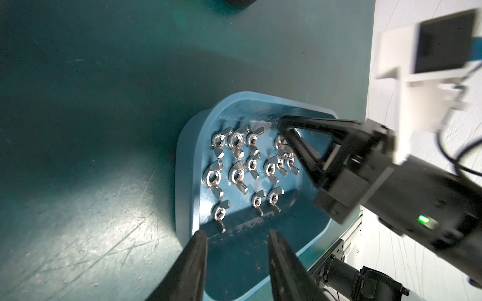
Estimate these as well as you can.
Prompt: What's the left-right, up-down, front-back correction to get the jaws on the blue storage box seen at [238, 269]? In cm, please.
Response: left: 0.1 cm, then down: 9.0 cm, then forward: 3.6 cm

